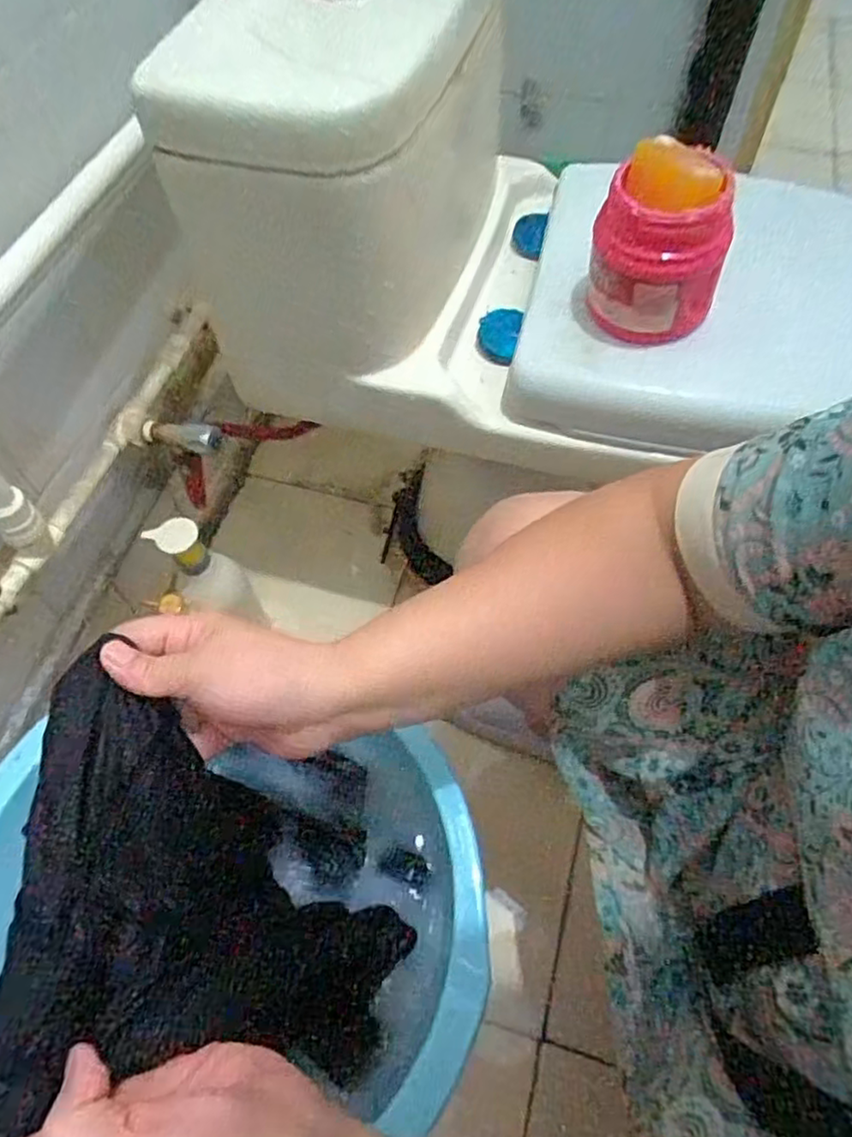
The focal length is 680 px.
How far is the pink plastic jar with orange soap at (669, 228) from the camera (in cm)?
52.0
